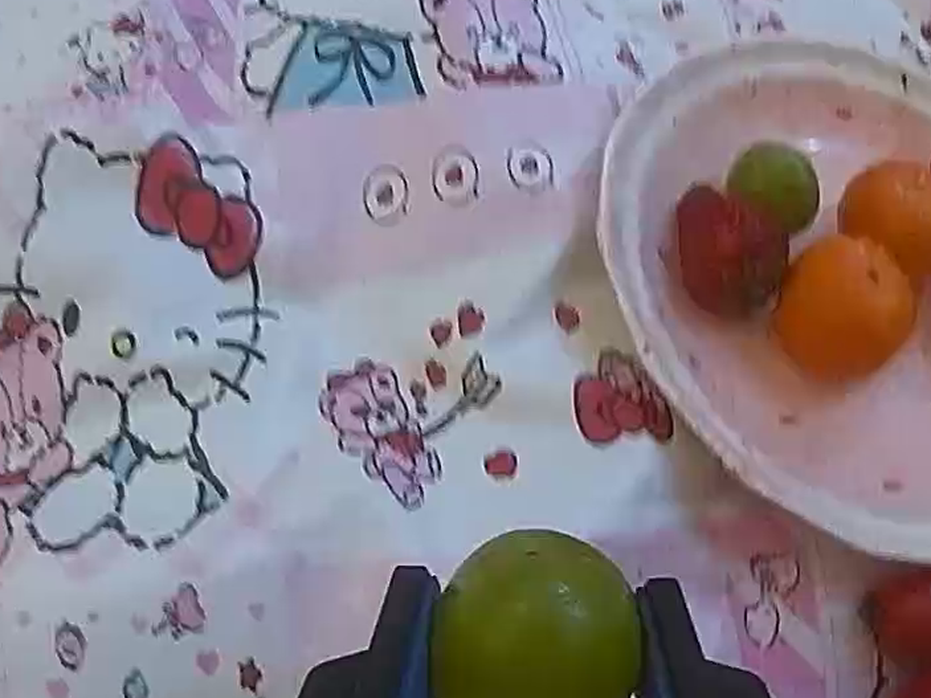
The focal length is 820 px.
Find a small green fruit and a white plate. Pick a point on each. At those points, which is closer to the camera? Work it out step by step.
Small green fruit: pixel (774, 183), depth ≈ 24.8 cm
White plate: pixel (899, 518), depth ≈ 21.5 cm
Comparison: 21.5 < 24.8
Closer to the camera: white plate
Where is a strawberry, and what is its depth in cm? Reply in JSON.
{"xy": [727, 249], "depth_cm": 23.2}
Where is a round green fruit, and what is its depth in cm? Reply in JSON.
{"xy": [535, 660], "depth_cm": 10.0}
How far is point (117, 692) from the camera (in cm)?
16.1
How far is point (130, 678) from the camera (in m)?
0.16
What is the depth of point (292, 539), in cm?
18.7
